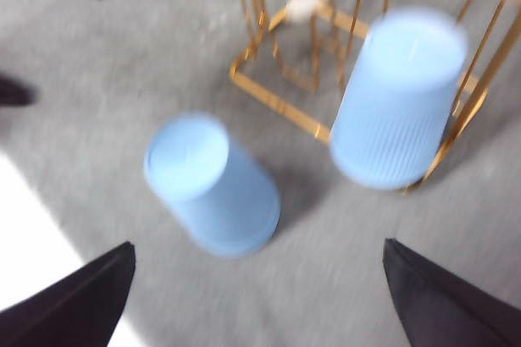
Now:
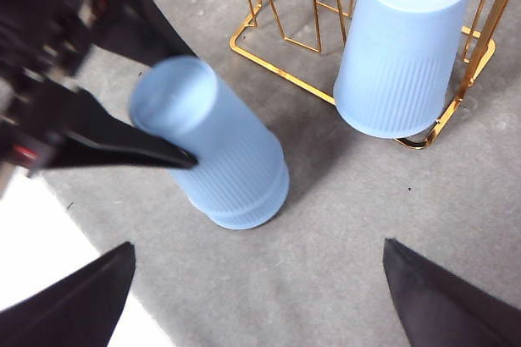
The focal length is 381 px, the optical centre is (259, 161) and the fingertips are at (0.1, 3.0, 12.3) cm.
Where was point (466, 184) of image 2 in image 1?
[451, 228]
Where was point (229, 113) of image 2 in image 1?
[237, 168]
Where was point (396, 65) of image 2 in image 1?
[391, 126]
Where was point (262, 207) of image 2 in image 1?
[253, 240]
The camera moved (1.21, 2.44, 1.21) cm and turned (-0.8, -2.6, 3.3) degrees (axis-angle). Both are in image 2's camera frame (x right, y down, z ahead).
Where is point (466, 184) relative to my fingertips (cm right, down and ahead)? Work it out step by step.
Same point in image 1: (451, 228)
Lens distortion: small
Without the rotation = (451, 228) rotated by (0.8, 2.6, -3.3) degrees = (476, 212)
Shift in y = 212 - 184 = 28 px
Pixels from centre = 212 - 161 = 51 px
Depth = (focal length · move down - pixels from centre · move ahead) / shift = (381 · 2.44 - 51 · 1.21) / 28 = (929.64 - 61.71) / 28 = 867.93 / 28 = 31.0 cm
Right of the camera = (x - centre x) · depth / focal length = (466 - 259) · 31.0 / 381 = 16.8 cm
Down from the camera = (y - centre y) · depth / focal length = (184 - 161) · 31.0 / 381 = 1.9 cm
From the fingertips = (right, down, depth) - fingertips = (16.8, 1.9, 31.0) - (0.1, 3.0, 12.3) = (16.7, -1.1, 18.7) cm
If I closed now, would that point be between the fingertips? no
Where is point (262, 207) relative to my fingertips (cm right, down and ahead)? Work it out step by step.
Same point in image 1: (253, 240)
Lens distortion: small
Without the rotation = (253, 240) rotated by (0.8, 2.6, -3.3) degrees = (275, 234)
Shift in y = 234 - 207 = 27 px
Pixels from centre = 234 - 161 = 73 px
Depth = (focal length · move down - pixels from centre · move ahead) / shift = (381 · 2.44 - 73 · 1.21) / 27 = (929.64 - 88.33) / 27 = 841.31 / 27 = 31.2 cm
Right of the camera = (x - centre x) · depth / focal length = (262 - 259) · 31.2 / 381 = 0.2 cm
Down from the camera = (y - centre y) · depth / focal length = (207 - 161) · 31.2 / 381 = 3.8 cm
From the fingertips = (right, down, depth) - fingertips = (0.2, 3.8, 31.2) - (0.1, 3.0, 12.3) = (0.1, 0.8, 18.9) cm
If I closed now, would that point be between the fingertips? no
